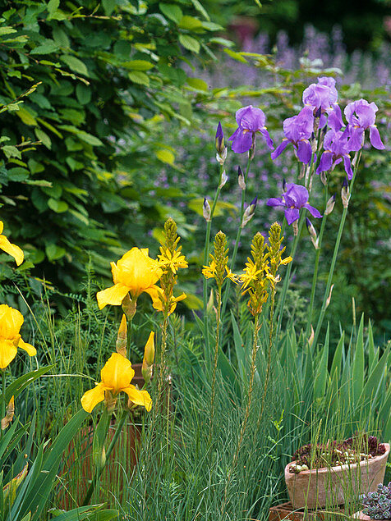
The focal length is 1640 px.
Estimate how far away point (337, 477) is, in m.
5.352
